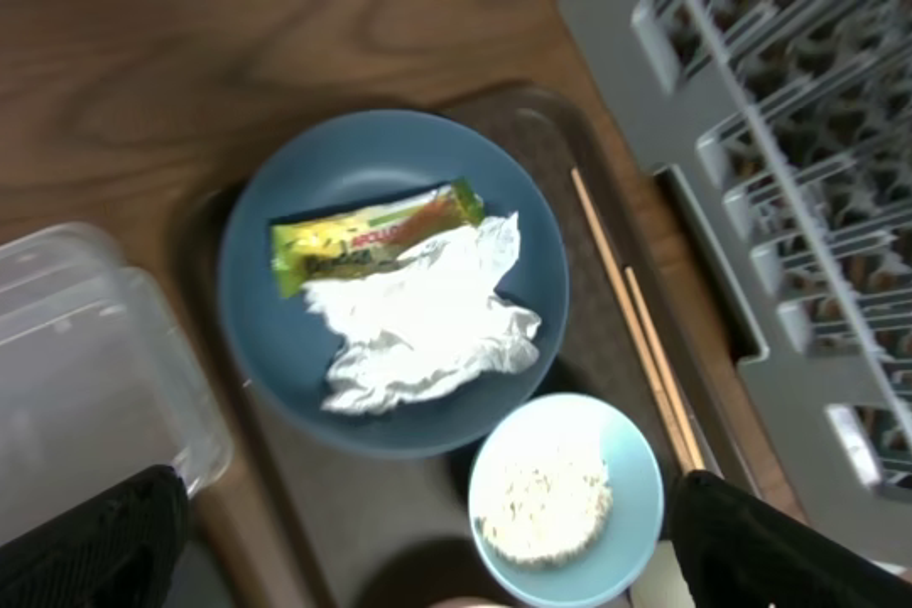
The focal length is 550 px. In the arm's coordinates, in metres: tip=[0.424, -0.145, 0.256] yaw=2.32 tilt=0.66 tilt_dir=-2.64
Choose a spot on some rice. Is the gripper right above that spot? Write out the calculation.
Rice: at (546, 505)
Spot straight below the gripper: (352, 436)
Error right in the picture ~ 0.124 m
Error up in the picture ~ -0.044 m
Picture right, in the arm's axes = (cos(yaw), sin(yaw)) = (cos(2.32), sin(2.32)) = (-0.681, 0.732)
Picture up, in the arm's axes = (-sin(yaw), cos(yaw)) = (-0.732, -0.681)
Move = error right * picture right + error up * picture up = 0.124 * (-0.681, 0.732) + (-0.044) * (-0.732, -0.681) = (-0.052, 0.121) m
Goal = tip + move = (0.424, -0.145) + (-0.052, 0.121) = (0.372, -0.024) m
Length of the move = sqrt((-0.052)**2 + 0.121**2) = 0.132 m
Lined up (within 0.02 m)? 0.132 >= 0.02, so no
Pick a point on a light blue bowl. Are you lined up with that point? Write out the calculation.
Light blue bowl: at (561, 416)
Spot straight below the gripper: (352, 436)
Error right in the picture ~ 0.128 m
Error up in the picture ~ 0.011 m
Picture right, in the arm's axes = (cos(yaw), sin(yaw)) = (cos(2.32), sin(2.32)) = (-0.681, 0.732)
Picture up, in the arm's axes = (-sin(yaw), cos(yaw)) = (-0.732, -0.681)
Move = error right * picture right + error up * picture up = 0.128 * (-0.681, 0.732) + 0.011 * (-0.732, -0.681) = (-0.095, 0.086) m
Goal = tip + move = (0.424, -0.145) + (-0.095, 0.086) = (0.329, -0.059) m
Length of the move = sqrt((-0.095)**2 + 0.086**2) = 0.128 m
Lined up (within 0.02 m)? 0.128 >= 0.02, so no
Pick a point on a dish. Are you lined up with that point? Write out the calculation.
Dish: at (380, 154)
Spot straight below the gripper: (352, 436)
Error right in the picture ~ 0.013 m
Error up in the picture ~ 0.174 m
Picture right, in the arm's axes = (cos(yaw), sin(yaw)) = (cos(2.32), sin(2.32)) = (-0.681, 0.732)
Picture up, in the arm's axes = (-sin(yaw), cos(yaw)) = (-0.732, -0.681)
Move = error right * picture right + error up * picture up = 0.013 * (-0.681, 0.732) + 0.174 * (-0.732, -0.681) = (-0.136, -0.109) m
Goal = tip + move = (0.424, -0.145) + (-0.136, -0.109) = (0.288, -0.254) m
Length of the move = sqrt((-0.136)**2 + (-0.109)**2) = 0.174 m
Lined up (within 0.02 m)? 0.174 >= 0.02, so no
